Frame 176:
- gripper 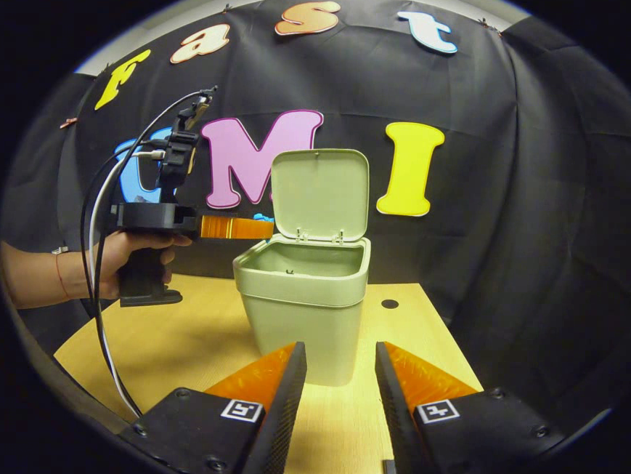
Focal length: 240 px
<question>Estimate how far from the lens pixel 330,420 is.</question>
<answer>11.0 inches.</answer>
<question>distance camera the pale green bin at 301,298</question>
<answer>11.9 inches.</answer>
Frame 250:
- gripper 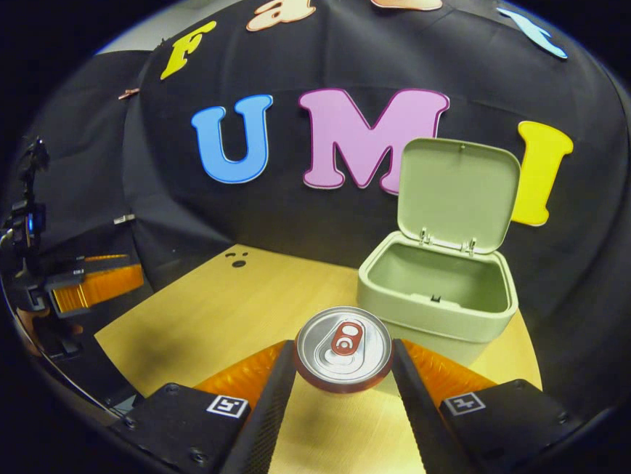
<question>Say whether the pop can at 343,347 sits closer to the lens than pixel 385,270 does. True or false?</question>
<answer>True.</answer>
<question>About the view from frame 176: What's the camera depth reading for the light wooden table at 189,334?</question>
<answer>20.7 inches.</answer>
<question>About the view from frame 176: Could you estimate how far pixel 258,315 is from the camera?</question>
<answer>13.2 inches.</answer>
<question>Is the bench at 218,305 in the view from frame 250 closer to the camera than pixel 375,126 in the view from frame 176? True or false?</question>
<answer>False.</answer>
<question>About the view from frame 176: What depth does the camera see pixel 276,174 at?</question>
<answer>17.5 inches.</answer>
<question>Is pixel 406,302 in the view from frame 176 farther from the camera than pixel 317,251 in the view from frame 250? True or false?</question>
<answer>False.</answer>
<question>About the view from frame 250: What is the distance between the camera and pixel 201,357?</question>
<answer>16.9 inches.</answer>
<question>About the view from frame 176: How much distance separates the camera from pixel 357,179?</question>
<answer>16.1 inches.</answer>
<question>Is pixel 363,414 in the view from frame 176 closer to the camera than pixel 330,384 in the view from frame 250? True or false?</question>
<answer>False.</answer>
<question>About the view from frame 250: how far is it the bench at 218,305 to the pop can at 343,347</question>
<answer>24.3 inches.</answer>
